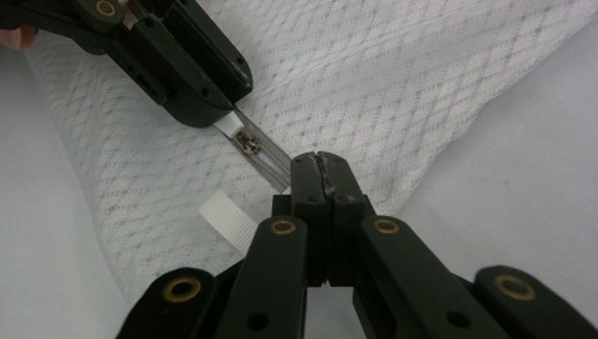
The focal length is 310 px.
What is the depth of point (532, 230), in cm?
9.8
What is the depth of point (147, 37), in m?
0.097
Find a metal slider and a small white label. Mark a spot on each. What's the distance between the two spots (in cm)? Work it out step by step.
Metal slider: pixel (248, 143), depth ≈ 12.4 cm
Small white label: pixel (226, 218), depth ≈ 9.8 cm
Offset across the image ≈ 2.6 cm
Depth offset = 12.4 - 9.8 = 2.6 cm
Straight-line distance = sqrt(offset across the image^2 + depth offset^2) = sqrt(2.6^2 + 2.6^2) = 3.7 cm
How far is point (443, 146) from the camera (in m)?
0.112
